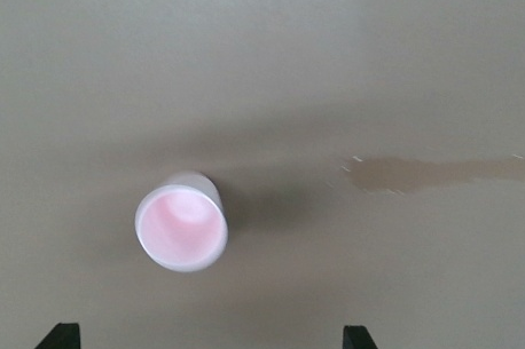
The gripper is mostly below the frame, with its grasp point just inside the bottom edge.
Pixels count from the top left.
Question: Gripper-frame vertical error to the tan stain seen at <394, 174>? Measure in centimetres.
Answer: up: 3.0 cm

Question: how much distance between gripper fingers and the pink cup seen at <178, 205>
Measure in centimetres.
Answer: approximately 29.5 cm

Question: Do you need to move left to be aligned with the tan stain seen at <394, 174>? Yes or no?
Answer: no

